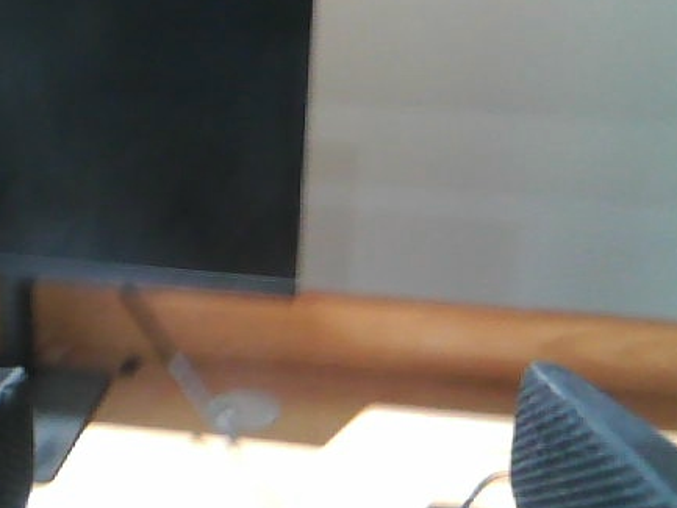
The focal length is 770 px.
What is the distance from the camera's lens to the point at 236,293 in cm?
58.8

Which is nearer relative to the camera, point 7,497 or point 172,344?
point 7,497

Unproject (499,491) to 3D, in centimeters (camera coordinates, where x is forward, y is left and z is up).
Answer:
(65.3, -13.0, -19.4)

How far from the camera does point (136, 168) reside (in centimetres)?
55.6

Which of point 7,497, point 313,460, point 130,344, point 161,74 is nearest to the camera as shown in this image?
point 7,497

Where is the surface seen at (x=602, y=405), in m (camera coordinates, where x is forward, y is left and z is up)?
(0.107, -0.035, -0.020)

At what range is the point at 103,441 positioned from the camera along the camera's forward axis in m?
0.656

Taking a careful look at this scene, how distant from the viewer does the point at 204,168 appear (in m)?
0.555

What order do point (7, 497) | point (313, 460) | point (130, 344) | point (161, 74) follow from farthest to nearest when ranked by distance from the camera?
point (130, 344) → point (313, 460) → point (161, 74) → point (7, 497)

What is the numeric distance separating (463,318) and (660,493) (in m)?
0.711

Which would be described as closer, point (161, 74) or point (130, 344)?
point (161, 74)

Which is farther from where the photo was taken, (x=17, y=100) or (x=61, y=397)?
(x=61, y=397)

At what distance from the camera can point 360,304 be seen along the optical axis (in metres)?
0.784

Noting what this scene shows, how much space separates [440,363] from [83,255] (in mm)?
392

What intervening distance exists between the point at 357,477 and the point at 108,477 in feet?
0.662

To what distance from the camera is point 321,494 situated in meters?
0.623

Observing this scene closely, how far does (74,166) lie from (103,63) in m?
0.080

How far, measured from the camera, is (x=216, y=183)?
0.558 meters

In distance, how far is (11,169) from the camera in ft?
1.831

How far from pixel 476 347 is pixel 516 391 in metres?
0.058

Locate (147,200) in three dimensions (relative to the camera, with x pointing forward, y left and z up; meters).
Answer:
(0.564, 0.142, 0.039)

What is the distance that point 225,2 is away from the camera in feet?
1.699

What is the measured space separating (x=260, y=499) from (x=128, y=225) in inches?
9.35
